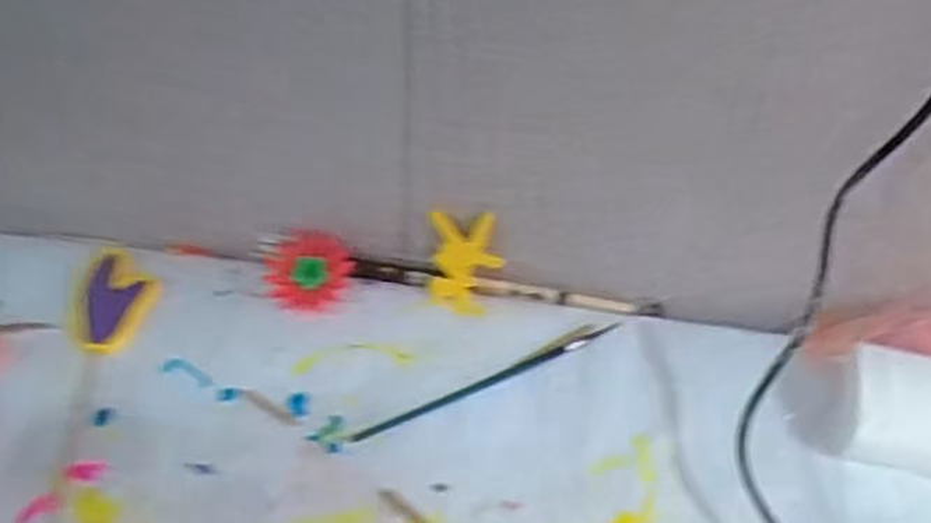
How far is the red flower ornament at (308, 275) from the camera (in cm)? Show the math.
Edge pixels: (264, 266), (354, 266)
Actual size parallel to the image plane ≈ 5.1 cm
Size in pixels = 354 - 264 = 90 px
Focal length ≈ 890 px
Distance from the camera = focal length · actual size / size in pixels = 890 · 5.1 / 90 = 50.4 cm
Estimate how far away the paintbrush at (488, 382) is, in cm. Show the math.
Edge pixels: (353, 443), (613, 323)
Actual size parallel to the image plane ≈ 15.1 cm
Size in pixels = √((613 - 353)² + (443 - 323)²) = 286 px
Distance from the camera = focal length · actual size / size in pixels = 890 · 15.1 / 286 = 47.0 cm
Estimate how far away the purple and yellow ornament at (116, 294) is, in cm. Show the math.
Edge pixels: (133, 257), (78, 343)
Actual size parallel to the image plane ≈ 5.7 cm
Size in pixels = √((133 - 78)² + (343 - 257)²) = 102 px
Distance from the camera = focal length · actual size / size in pixels = 890 · 5.7 / 102 = 49.7 cm
